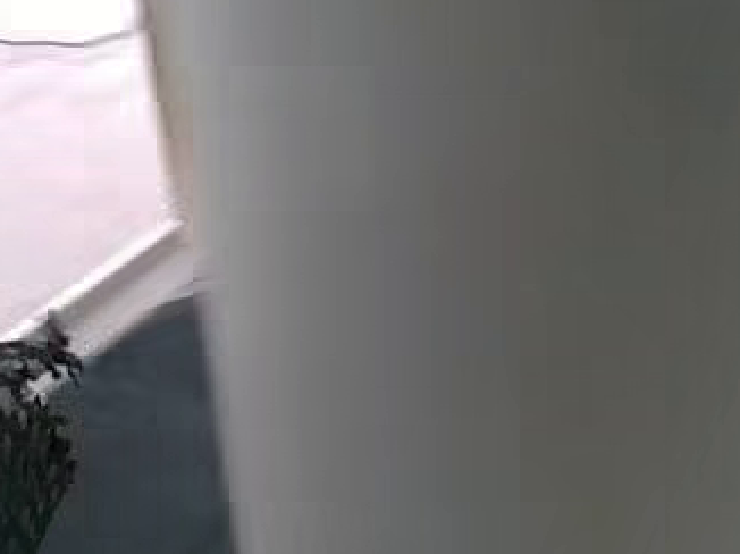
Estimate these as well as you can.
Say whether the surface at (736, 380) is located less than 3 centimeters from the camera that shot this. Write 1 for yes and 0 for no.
0
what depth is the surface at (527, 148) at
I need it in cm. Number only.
5.2
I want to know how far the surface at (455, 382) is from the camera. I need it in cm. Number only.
5.6
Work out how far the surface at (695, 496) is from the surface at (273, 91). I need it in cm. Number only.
3.5
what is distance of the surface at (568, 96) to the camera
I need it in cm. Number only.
5.1
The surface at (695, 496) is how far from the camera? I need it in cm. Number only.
5.8
